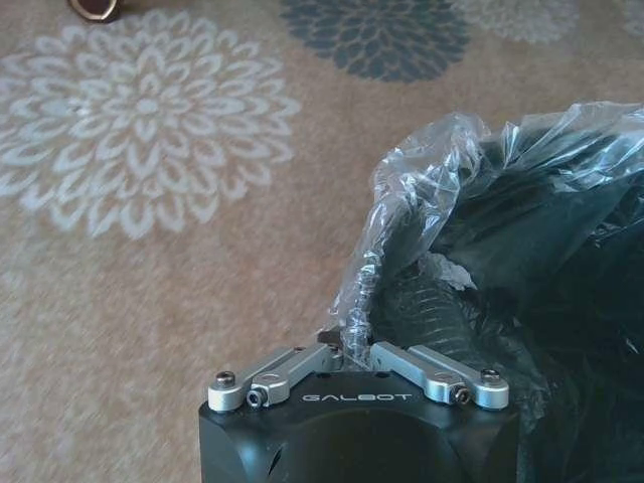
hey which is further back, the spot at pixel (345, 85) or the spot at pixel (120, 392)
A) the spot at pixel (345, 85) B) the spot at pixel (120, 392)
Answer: A) the spot at pixel (345, 85)
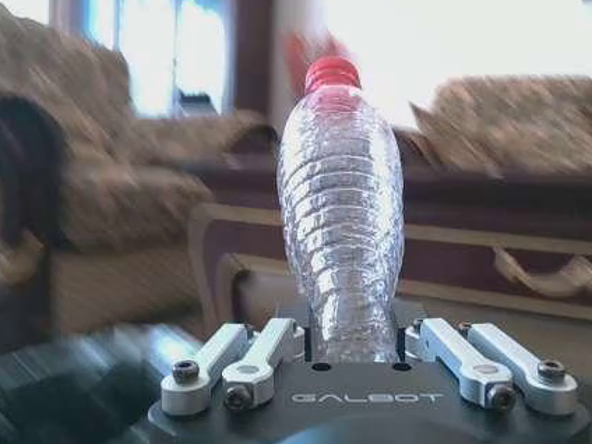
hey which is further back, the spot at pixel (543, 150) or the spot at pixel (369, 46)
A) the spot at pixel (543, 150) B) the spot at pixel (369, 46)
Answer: B) the spot at pixel (369, 46)
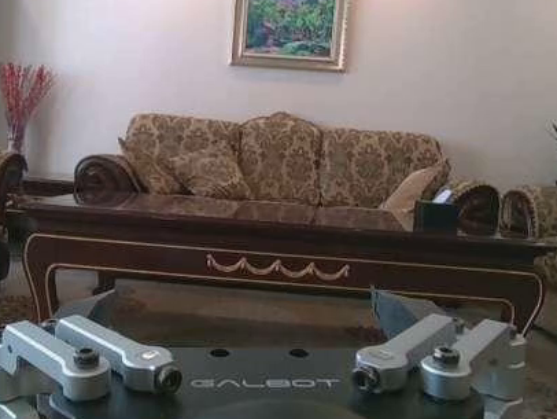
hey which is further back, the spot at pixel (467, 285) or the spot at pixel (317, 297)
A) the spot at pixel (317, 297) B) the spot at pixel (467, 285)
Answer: A) the spot at pixel (317, 297)
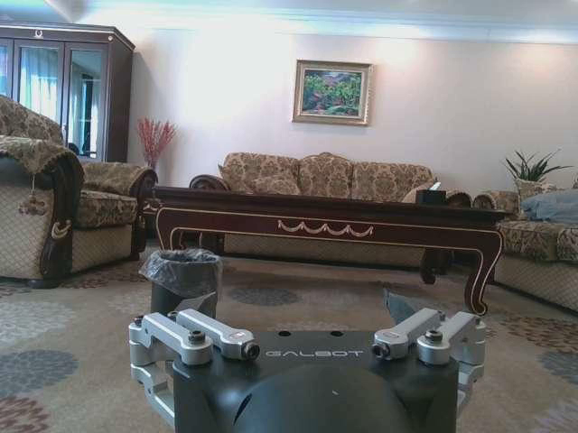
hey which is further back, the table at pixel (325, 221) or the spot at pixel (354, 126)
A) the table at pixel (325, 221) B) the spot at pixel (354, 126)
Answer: B) the spot at pixel (354, 126)
